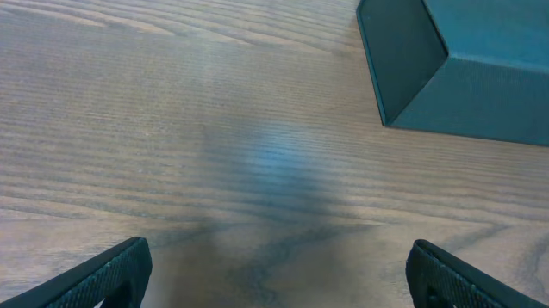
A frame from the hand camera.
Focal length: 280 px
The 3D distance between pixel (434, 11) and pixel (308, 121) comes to 12.3 centimetres.
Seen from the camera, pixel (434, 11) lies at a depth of 20.2 centimetres.
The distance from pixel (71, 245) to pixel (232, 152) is 11.4 centimetres.
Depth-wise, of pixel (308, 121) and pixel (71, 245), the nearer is pixel (71, 245).
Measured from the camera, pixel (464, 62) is 18.6 centimetres away.
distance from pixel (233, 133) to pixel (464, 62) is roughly 17.2 centimetres
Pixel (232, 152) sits 21.4 centimetres from the camera.
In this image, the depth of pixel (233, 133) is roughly 22.3 centimetres.
